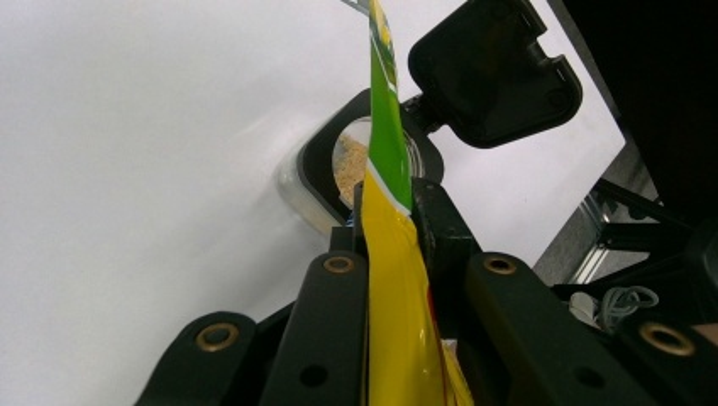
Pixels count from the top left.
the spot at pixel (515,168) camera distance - 0.36 m.
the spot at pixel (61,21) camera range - 0.22 m.
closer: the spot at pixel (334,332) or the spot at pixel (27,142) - The spot at pixel (334,332).
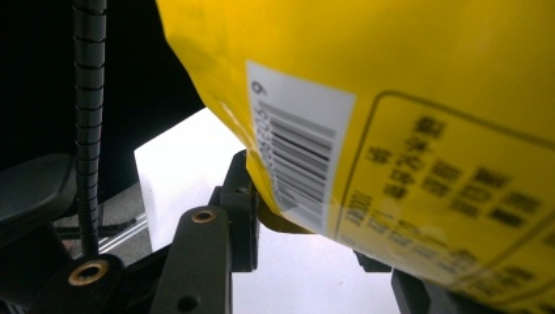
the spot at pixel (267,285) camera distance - 0.21 m.
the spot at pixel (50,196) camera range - 0.23 m.
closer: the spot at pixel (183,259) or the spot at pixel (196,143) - The spot at pixel (183,259).
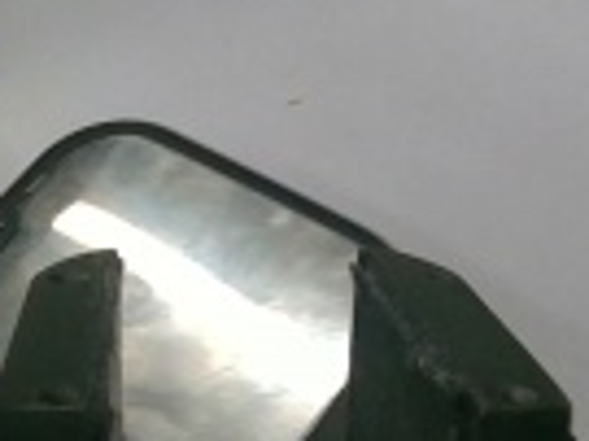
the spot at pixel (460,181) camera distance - 0.26 m.
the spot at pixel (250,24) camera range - 0.31 m.
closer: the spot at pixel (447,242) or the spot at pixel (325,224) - The spot at pixel (325,224).
